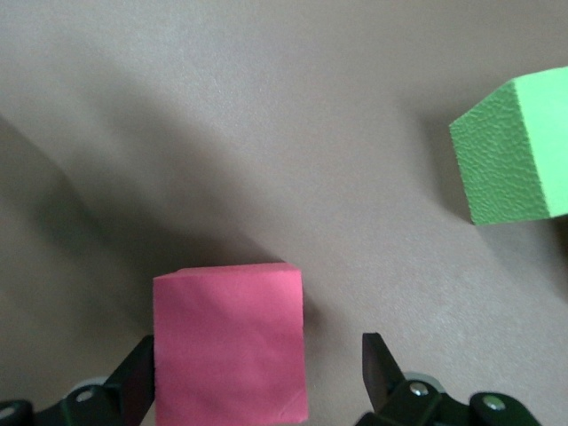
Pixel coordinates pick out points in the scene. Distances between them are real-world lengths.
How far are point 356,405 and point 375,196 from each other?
0.117m

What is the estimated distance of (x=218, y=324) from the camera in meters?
0.134

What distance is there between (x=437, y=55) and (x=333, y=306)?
16.3cm

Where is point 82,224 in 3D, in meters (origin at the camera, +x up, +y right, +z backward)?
(-0.006, -0.122, -0.204)

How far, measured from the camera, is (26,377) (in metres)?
0.195

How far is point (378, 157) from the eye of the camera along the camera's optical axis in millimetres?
202

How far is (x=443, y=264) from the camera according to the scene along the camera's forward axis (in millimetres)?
194

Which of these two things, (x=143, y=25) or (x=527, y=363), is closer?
(x=527, y=363)

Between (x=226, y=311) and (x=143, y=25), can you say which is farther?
(x=143, y=25)

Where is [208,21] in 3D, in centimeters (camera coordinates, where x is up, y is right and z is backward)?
(12.1, -4.9, -21.4)

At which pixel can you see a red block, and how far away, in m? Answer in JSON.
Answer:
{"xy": [231, 343], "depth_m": 0.134}

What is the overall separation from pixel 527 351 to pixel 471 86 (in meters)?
0.155

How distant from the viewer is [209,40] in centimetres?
21.3

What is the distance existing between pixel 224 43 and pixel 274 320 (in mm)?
170

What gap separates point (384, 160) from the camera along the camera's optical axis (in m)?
0.201

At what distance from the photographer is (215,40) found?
21.2 cm

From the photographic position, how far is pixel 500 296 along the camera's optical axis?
19.1 cm

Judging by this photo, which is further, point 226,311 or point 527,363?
point 527,363
